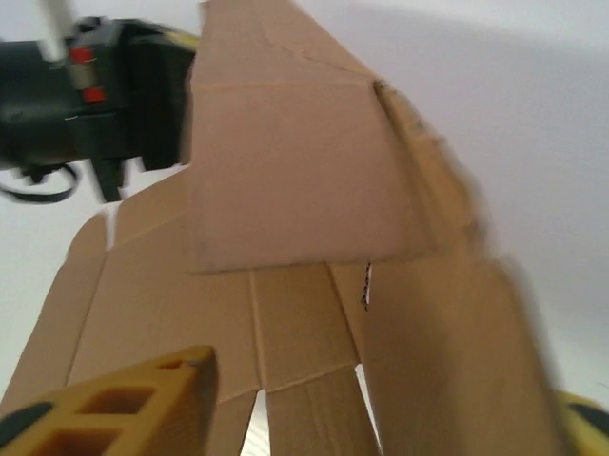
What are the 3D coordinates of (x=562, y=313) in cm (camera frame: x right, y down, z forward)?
(12.9, 4.3, 18.5)

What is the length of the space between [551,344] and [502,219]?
6.8 cm

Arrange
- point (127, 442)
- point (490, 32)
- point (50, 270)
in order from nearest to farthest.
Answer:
1. point (127, 442)
2. point (490, 32)
3. point (50, 270)

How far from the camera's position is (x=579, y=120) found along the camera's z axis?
20.5 centimetres

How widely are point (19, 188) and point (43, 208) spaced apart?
47 millimetres

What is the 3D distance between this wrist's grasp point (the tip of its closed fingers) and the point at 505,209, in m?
0.165

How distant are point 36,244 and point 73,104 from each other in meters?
0.231

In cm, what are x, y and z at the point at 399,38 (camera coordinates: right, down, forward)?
(6.5, -13.3, 26.0)

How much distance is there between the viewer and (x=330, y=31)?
0.928ft

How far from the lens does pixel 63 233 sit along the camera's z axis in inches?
13.00

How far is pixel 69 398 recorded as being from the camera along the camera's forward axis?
0.066m

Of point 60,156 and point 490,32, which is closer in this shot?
point 60,156

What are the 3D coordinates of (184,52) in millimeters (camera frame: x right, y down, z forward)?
(-60, -85, 180)

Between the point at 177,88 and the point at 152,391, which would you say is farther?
the point at 177,88

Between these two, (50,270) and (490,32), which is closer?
(490,32)

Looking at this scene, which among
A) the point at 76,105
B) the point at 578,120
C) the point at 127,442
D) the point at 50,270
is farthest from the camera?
the point at 50,270

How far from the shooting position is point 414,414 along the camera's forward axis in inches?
3.30

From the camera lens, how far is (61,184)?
348mm

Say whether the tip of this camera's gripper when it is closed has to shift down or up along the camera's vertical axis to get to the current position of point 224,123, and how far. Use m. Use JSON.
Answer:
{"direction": "up", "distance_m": 0.057}

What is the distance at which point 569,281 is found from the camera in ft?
0.614

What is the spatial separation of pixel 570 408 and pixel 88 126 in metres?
0.199

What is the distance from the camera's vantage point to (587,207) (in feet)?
0.632

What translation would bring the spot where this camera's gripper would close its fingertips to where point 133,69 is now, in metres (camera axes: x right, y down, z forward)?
(-0.084, -0.112, 0.084)

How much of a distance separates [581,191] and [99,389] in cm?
23.0

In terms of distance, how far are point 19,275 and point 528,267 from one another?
0.406 meters

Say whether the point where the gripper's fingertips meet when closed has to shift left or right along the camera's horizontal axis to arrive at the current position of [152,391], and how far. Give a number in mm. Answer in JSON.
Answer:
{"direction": "left", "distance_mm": 30}

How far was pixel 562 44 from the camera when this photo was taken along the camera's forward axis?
219 millimetres
